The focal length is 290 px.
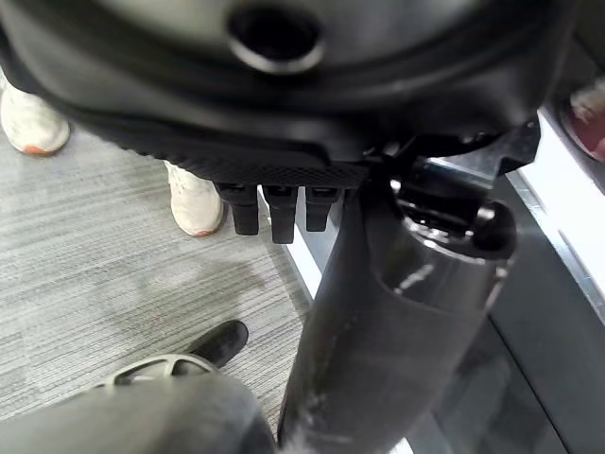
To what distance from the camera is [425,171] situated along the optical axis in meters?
0.065

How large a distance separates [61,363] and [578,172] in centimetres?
73.6

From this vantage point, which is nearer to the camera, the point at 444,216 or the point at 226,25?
the point at 226,25

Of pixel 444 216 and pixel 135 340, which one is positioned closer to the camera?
pixel 444 216

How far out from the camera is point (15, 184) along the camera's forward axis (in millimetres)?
545

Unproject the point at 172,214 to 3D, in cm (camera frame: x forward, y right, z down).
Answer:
(62.2, -31.2, -5.1)

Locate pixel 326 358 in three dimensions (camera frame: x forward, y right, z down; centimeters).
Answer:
(8.7, 0.3, 3.7)

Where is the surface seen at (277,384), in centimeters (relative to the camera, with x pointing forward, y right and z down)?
(58.0, -7.9, 29.7)

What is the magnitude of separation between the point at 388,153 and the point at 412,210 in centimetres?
1.4

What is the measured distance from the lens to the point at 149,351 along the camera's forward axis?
0.526 m

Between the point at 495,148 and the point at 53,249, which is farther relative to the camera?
the point at 53,249

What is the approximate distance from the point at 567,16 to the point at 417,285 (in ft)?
0.175

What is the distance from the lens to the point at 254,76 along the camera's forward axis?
0.167 ft

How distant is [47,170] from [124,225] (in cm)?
18.4

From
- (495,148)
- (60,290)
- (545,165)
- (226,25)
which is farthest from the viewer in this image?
(60,290)

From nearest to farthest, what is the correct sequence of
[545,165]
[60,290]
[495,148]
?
[495,148] → [545,165] → [60,290]

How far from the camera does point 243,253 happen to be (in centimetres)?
65.1

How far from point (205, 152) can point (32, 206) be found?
2.319ft

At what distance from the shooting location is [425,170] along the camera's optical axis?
0.065 metres

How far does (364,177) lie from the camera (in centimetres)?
7.3

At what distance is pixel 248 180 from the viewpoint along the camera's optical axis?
86 millimetres

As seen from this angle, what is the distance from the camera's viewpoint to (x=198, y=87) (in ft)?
0.169

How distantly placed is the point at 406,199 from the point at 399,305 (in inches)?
1.02
